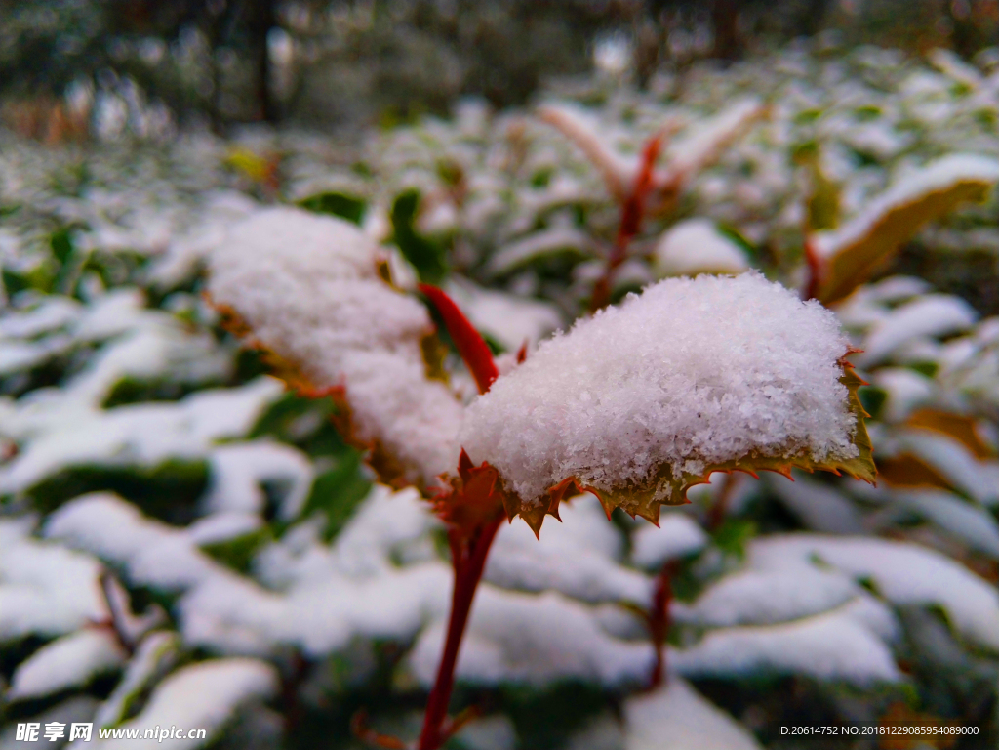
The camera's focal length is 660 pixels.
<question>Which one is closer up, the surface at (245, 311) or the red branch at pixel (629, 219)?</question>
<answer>surface at (245, 311)</answer>
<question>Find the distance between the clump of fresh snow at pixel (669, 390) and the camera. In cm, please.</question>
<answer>6.0</answer>
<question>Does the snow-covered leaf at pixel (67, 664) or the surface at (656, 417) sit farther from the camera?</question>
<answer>snow-covered leaf at pixel (67, 664)</answer>
